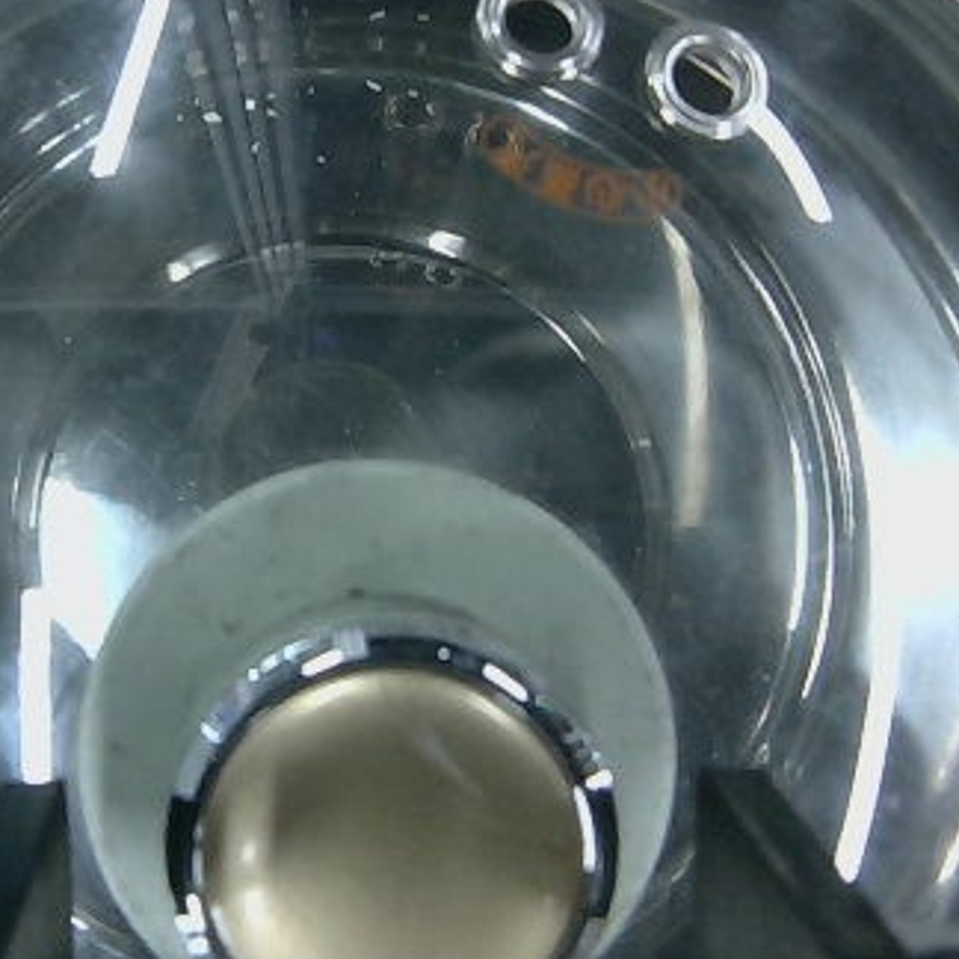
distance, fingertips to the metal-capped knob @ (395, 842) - 3.0 cm
